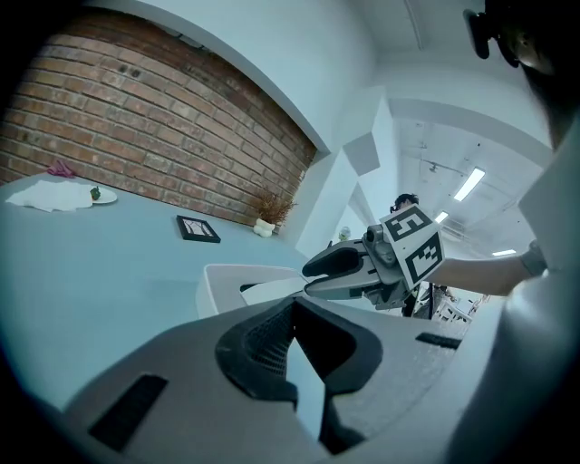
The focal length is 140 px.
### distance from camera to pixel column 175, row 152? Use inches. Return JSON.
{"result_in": 16.3}

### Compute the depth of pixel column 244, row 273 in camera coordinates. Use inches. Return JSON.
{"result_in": 8.9}

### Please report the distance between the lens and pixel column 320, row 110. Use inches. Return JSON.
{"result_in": 25.0}

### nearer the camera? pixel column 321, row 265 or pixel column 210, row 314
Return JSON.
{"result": "pixel column 210, row 314"}

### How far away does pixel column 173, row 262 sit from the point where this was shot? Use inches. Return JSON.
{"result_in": 8.6}

